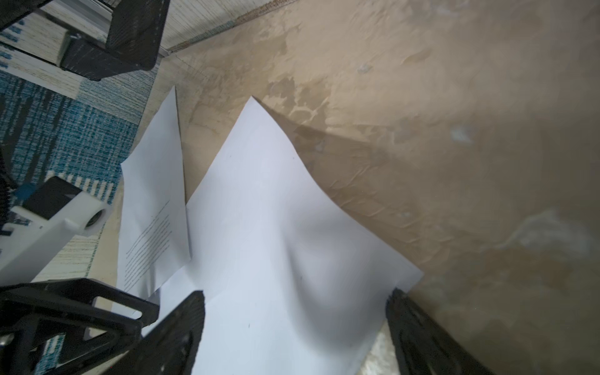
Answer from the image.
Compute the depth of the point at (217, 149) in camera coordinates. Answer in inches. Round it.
9 inches
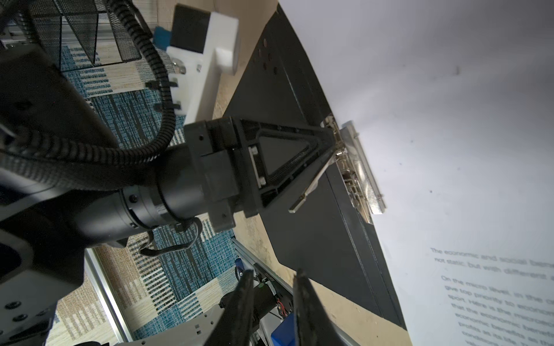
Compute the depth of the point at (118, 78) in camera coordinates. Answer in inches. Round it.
24 inches
